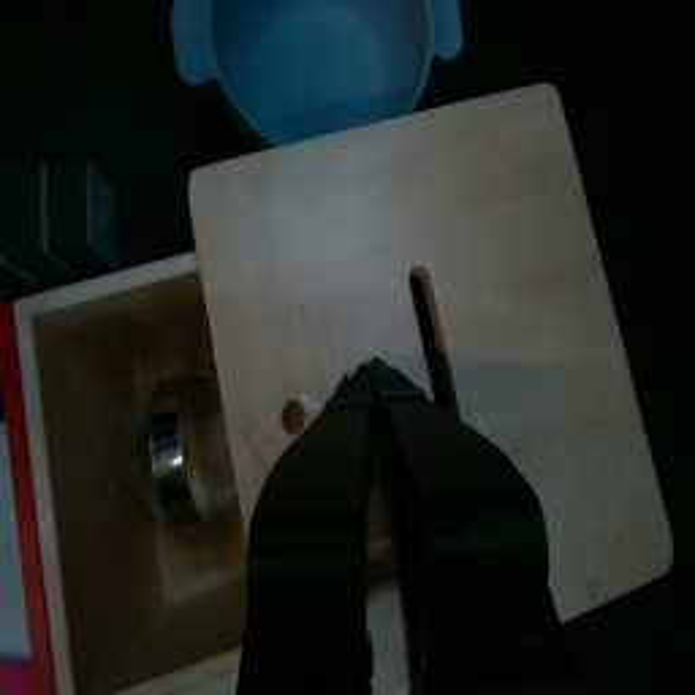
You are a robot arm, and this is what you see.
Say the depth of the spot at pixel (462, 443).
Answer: 0.091 m
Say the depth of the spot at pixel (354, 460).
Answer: 0.089 m
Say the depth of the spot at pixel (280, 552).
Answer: 0.071 m
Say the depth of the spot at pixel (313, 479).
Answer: 0.083 m
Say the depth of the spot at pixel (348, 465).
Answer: 0.087 m
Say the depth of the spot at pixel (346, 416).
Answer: 0.109 m
